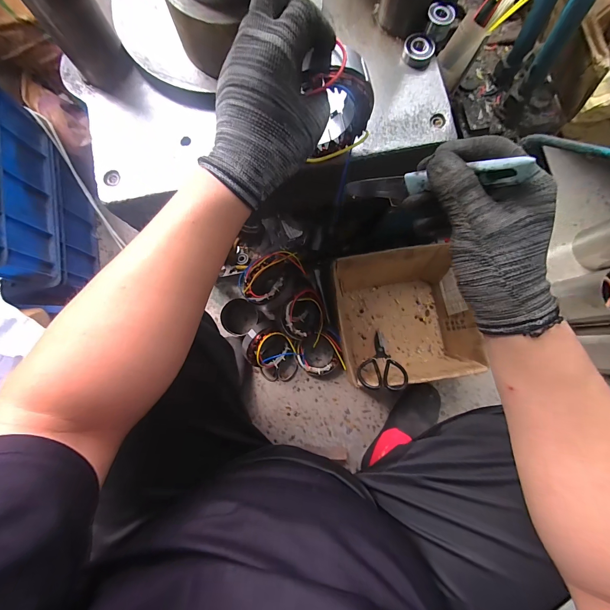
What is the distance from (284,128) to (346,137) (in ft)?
0.47

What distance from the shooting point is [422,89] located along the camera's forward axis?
0.40m

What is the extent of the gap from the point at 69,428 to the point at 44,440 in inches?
0.68

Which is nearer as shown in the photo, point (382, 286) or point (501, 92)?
point (501, 92)

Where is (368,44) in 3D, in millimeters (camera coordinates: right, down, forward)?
(86, -348, 404)

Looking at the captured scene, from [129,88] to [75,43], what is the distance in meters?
0.06

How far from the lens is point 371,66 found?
399mm

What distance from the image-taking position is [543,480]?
0.24 m

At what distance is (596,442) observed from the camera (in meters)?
0.22

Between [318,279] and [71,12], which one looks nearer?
[71,12]

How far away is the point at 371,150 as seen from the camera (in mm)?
382

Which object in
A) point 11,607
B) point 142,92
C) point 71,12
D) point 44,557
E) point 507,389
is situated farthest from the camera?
point 142,92

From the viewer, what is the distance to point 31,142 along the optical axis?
667 mm

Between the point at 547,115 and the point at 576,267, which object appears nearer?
the point at 547,115

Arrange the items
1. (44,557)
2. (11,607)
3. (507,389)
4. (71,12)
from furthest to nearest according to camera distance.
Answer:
(71,12) → (507,389) → (44,557) → (11,607)

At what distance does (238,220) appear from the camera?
0.882ft

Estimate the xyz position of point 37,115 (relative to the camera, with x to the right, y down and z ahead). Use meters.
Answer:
(-0.607, -0.431, 0.685)

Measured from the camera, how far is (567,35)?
0.37m

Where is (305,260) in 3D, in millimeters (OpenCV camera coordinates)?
(1, -118, 803)

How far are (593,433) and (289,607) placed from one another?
0.829ft

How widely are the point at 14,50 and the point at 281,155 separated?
846 mm

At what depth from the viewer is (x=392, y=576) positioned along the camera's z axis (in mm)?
265

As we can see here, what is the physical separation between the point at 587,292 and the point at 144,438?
3.071 ft
